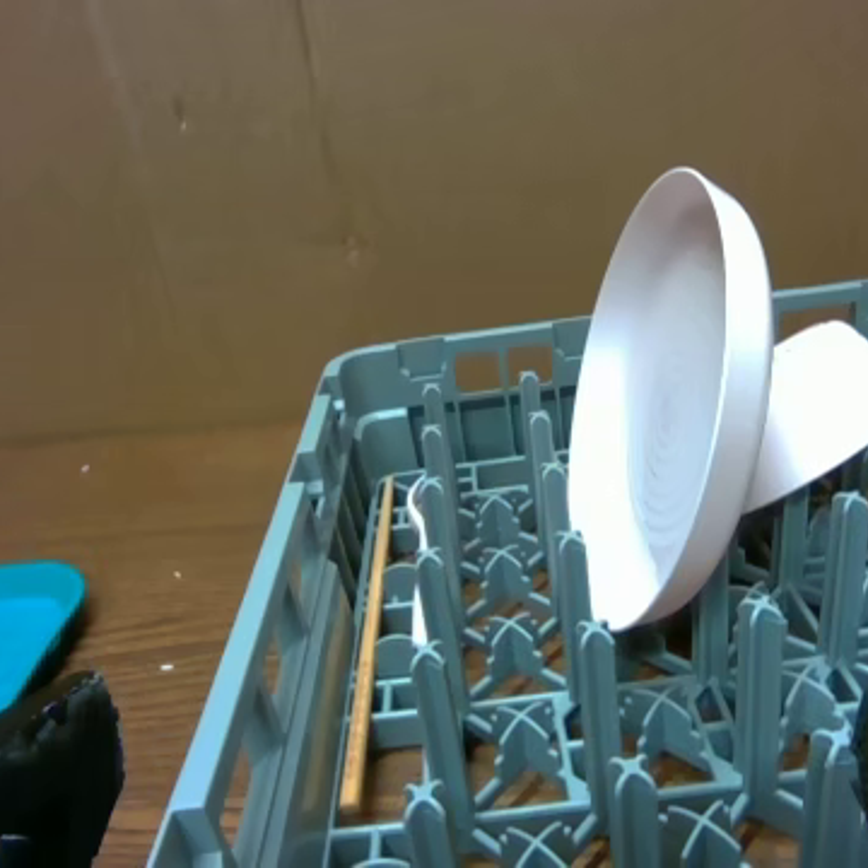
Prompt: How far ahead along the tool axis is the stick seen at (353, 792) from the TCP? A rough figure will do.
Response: 0.12m

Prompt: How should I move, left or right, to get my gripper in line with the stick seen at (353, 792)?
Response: left

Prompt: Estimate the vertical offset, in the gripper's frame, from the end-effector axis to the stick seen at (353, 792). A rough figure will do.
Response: down by 0.15m

